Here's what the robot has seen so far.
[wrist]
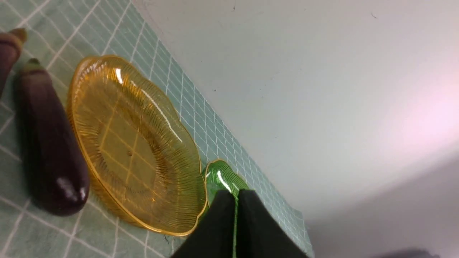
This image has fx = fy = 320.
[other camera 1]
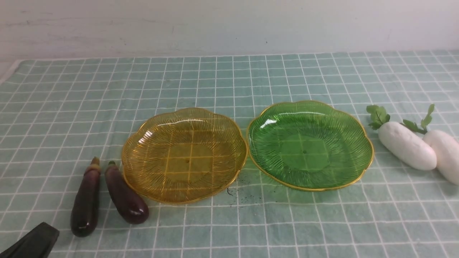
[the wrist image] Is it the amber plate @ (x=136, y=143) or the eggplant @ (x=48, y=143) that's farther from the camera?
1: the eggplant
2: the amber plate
2: the amber plate
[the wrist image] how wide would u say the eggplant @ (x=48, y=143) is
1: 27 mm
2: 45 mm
2: 45 mm
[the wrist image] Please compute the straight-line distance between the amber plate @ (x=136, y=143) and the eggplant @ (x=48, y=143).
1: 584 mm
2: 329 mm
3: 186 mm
3: 186 mm
